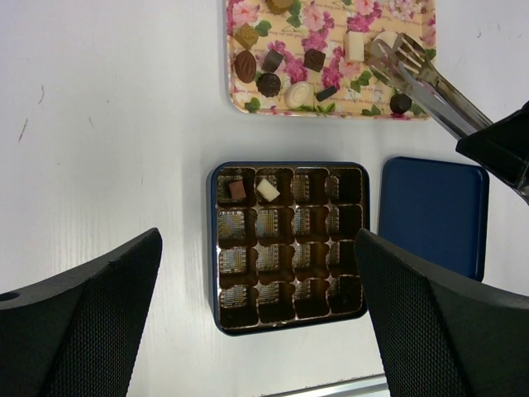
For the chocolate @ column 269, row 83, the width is 0.027 m.
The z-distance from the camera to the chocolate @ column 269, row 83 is 0.390 m.
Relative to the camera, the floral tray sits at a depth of 0.413 m.
